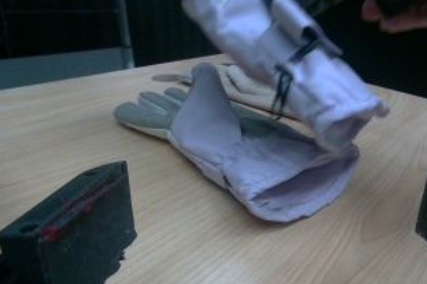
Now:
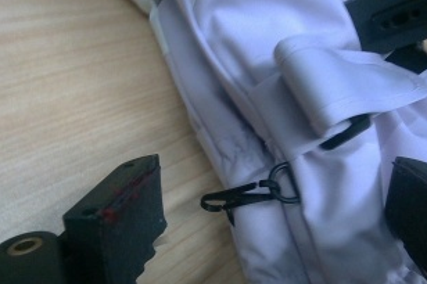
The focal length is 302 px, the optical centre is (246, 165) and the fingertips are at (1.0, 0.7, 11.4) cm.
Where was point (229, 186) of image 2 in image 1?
[228, 173]
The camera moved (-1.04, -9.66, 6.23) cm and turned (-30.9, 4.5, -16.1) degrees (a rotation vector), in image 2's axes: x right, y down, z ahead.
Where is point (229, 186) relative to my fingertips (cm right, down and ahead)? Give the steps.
In image 1: (228, 173)
Lens distortion: small
Without the rotation = (228, 173) rotated by (30.9, -4.5, 16.1) degrees = (223, -14)
Disparity in y = -14 - 186 = -200 px
Pixels from centre = -14 - 165 = -179 px
Depth = (focal length · move down - pixels from centre · move ahead) / disparity = (302 · (-9.66) - (-179) · 6.23) / (-200) = (-2917.32 - (-1115.17)) / (-200) = -1802.15 / (-200) = 9.0 cm
Right of the camera = (x - centre x) · depth / focal length = (229 - 246) · 9.0 / 302 = -0.5 cm
Down from the camera = (y - centre y) · depth / focal length = (186 - 165) · 9.0 / 302 = 0.6 cm
Offset = (right, down, depth) - fingertips = (-0.5, 0.6, 9.0) - (1.0, 0.7, 11.4) = (-1.5, -0.1, -2.4) cm
Would the fingertips close on that exact spot? yes
